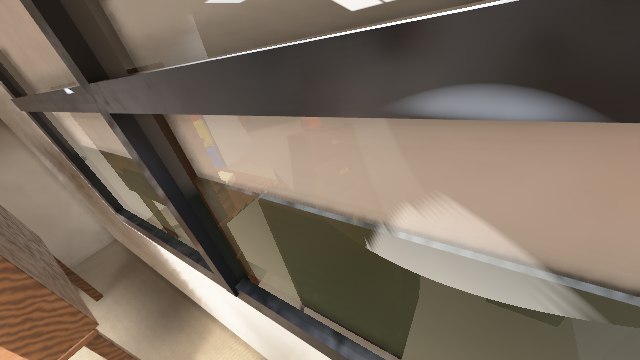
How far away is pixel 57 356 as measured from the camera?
40.15 inches

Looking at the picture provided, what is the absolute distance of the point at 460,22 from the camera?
3.33 inches

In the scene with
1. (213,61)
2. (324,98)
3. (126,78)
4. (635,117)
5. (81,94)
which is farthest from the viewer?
(81,94)

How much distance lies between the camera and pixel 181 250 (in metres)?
0.732

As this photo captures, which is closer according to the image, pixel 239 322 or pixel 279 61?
pixel 279 61

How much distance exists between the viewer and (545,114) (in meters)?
0.086

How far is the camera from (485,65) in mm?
88

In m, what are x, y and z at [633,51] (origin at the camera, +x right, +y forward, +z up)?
(0.092, 0.068, 0.038)

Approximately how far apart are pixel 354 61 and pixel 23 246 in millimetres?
1956

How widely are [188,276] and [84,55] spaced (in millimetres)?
1337

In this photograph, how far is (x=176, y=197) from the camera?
431mm

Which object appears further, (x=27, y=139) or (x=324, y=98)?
(x=27, y=139)

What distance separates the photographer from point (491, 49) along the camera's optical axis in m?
0.084

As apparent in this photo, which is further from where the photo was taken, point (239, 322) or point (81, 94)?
point (239, 322)

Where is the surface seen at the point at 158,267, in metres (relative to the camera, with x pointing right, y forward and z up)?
(-1.420, 2.050, -0.769)

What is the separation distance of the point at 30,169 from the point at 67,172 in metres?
1.246

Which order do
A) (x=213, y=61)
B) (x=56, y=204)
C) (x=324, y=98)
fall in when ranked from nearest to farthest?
(x=324, y=98), (x=213, y=61), (x=56, y=204)

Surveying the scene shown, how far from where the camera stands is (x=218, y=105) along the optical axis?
0.188 metres

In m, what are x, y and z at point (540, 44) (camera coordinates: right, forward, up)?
(0.073, 0.077, 0.045)

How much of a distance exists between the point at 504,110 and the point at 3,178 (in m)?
3.703

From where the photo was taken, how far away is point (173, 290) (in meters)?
2.152

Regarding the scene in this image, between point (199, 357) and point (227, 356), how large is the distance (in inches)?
8.32

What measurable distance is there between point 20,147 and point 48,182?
39.0 cm
